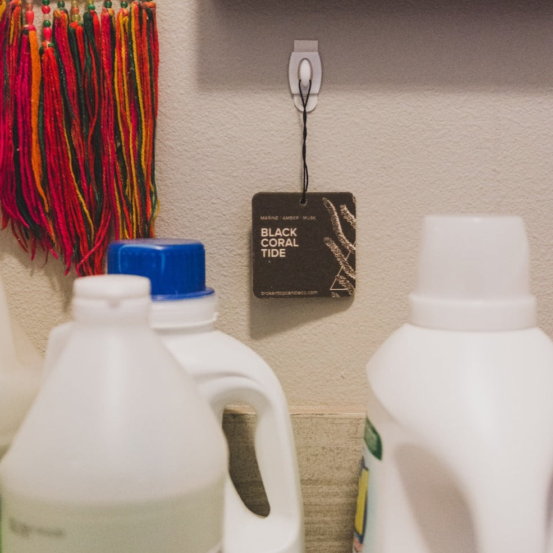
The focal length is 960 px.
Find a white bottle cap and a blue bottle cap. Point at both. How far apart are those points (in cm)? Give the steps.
White bottle cap: pixel (473, 275), depth ≈ 51.7 cm
Blue bottle cap: pixel (162, 266), depth ≈ 54.0 cm
Difference in the image plane ≈ 17.0 cm
Depth difference = 54.0 − 51.7 = 2.3 cm
Distance = √(difference in the image plane² + depth difference²) = √(17.0² + 2.3²) = 17.2 cm
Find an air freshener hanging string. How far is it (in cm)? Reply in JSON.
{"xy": [304, 141], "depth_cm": 63.2}
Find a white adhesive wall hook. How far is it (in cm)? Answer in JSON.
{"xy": [305, 72], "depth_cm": 62.5}
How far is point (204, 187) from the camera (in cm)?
63.9
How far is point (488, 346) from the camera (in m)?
0.51
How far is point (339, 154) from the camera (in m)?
0.64
